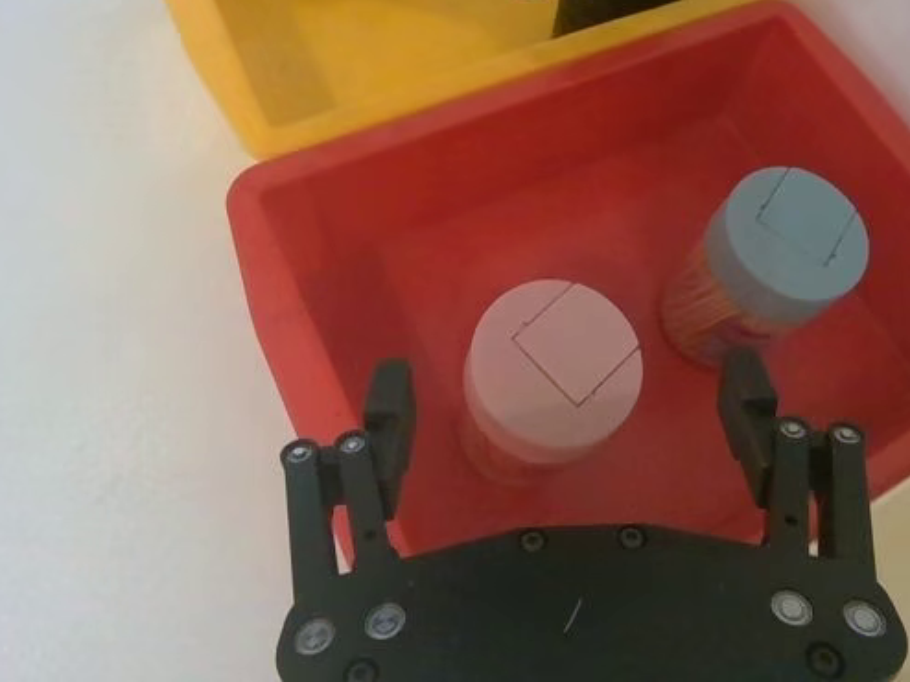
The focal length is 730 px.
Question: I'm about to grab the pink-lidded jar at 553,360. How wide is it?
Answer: 4.8 centimetres

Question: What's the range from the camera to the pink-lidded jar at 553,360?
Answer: 20.2 centimetres

